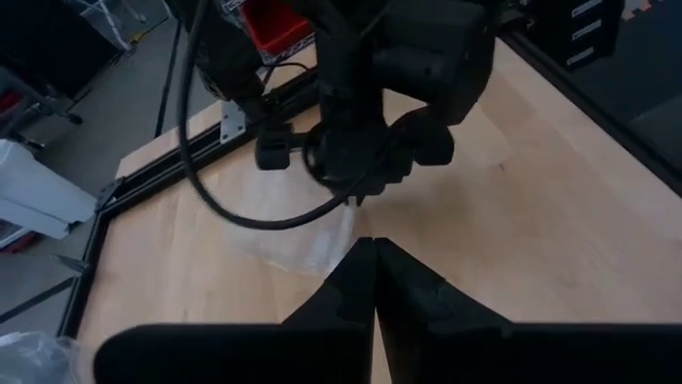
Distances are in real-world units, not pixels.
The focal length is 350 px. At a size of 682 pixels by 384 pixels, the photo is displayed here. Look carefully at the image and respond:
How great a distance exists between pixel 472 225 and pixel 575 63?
0.450m

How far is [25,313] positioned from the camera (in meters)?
2.018

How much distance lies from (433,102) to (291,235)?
0.265 metres

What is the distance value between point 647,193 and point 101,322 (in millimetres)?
669

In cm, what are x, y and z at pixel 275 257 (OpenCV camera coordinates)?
(-8.3, 7.6, 42.3)

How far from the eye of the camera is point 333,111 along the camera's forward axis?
0.277 m

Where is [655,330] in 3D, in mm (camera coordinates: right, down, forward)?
(32, 14, 35)

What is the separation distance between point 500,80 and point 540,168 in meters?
0.141

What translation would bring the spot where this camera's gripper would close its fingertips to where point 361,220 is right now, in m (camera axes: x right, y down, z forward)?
(0.011, 0.010, 0.288)

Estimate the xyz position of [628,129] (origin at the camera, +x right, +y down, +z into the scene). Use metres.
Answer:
(0.265, -0.061, 0.318)

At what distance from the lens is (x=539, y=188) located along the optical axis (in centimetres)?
32.9

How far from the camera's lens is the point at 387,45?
0.224 metres

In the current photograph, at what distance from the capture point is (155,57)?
11.484ft

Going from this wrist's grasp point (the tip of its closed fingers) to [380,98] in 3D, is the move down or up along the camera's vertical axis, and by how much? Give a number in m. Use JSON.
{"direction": "up", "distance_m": 0.097}

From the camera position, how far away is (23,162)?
202.9 cm

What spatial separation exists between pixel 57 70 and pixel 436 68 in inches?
183.63

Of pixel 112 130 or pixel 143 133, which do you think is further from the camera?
pixel 112 130

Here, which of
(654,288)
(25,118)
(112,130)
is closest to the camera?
(654,288)

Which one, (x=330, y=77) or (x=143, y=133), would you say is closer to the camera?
(x=330, y=77)

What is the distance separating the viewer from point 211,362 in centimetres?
3.6

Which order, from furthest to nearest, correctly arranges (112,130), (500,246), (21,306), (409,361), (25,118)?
(25,118) > (112,130) > (21,306) > (500,246) > (409,361)

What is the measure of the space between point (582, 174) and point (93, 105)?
4341mm

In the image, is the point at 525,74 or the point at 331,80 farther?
the point at 525,74

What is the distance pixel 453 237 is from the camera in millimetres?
340

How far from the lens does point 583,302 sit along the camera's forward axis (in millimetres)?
267

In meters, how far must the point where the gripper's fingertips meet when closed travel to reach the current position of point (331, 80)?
0.188

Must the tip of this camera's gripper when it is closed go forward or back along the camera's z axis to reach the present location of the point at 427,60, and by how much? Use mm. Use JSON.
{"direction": "forward", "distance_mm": 100}
